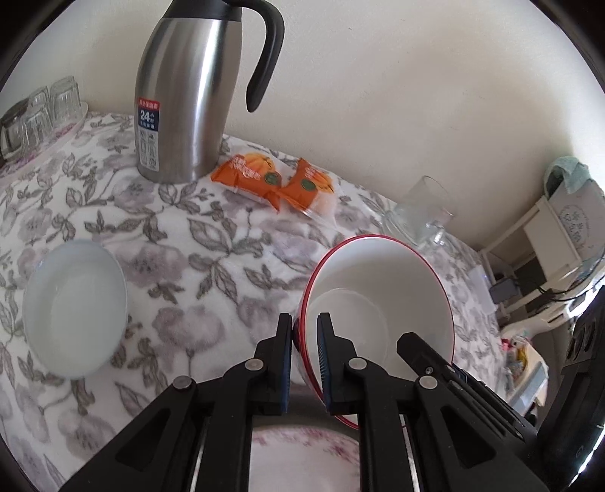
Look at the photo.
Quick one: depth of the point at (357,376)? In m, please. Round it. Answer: 0.07 metres or so.
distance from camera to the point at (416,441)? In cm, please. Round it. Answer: About 5 centimetres from the camera.
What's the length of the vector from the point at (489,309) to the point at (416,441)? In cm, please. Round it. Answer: Roughly 51 centimetres.
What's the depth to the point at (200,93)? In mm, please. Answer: I'd say 178 millimetres.
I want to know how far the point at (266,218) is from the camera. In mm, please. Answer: About 283 millimetres.
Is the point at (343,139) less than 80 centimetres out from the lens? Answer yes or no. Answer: yes
